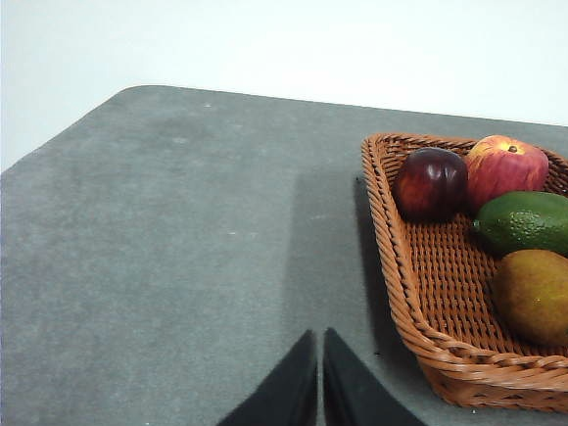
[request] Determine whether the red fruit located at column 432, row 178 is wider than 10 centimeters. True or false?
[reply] False
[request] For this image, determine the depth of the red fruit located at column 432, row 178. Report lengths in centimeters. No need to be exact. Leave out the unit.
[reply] 37
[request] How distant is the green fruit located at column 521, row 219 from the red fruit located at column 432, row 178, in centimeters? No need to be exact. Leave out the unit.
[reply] 8
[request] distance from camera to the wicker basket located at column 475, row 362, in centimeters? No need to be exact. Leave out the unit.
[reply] 20
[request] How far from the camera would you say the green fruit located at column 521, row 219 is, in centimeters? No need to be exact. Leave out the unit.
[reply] 33
